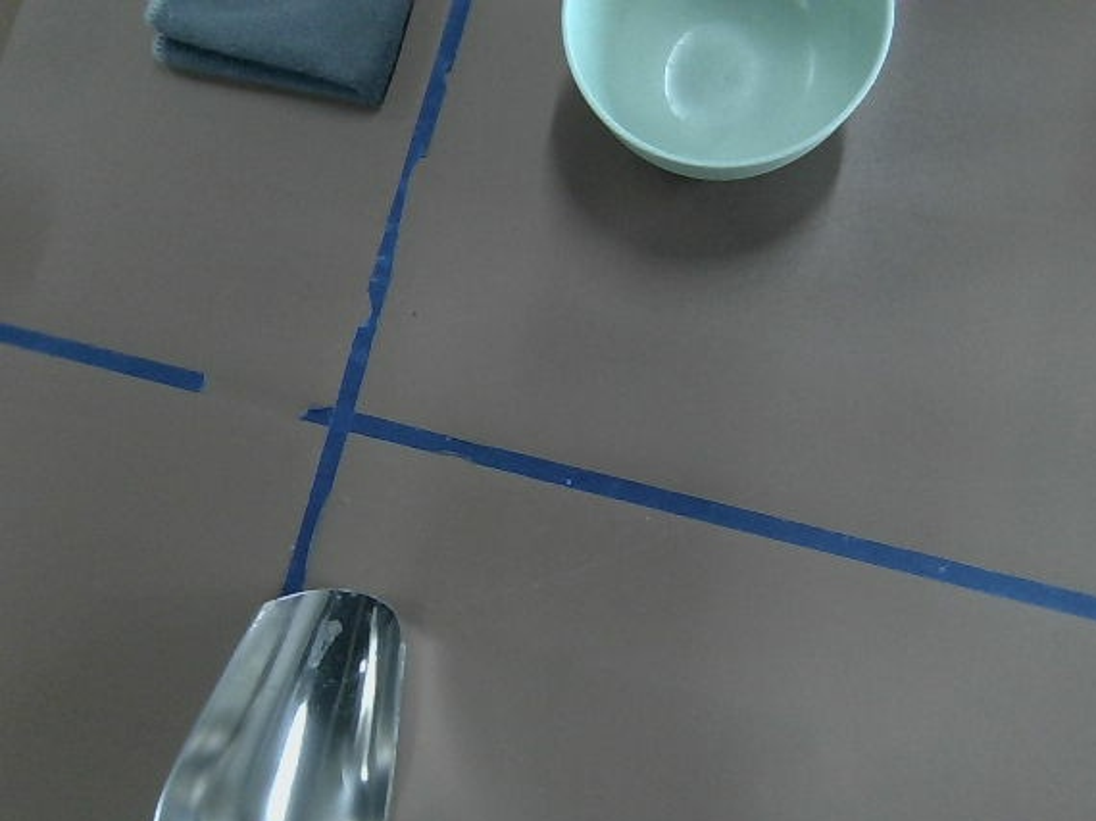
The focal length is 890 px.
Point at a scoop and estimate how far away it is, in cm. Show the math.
Location: (272, 816)
Edges: (184, 746), (392, 773)
Size in pixels = √((392 - 184)² + (773 - 746)²) = 210 px
Real size ≈ 8.9 cm
Distance from the camera = focal length · real size / size in pixels = 890 · 8.9 / 210 = 37.7 cm
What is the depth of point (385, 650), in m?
0.398
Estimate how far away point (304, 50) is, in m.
0.424
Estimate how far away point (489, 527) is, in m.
0.412
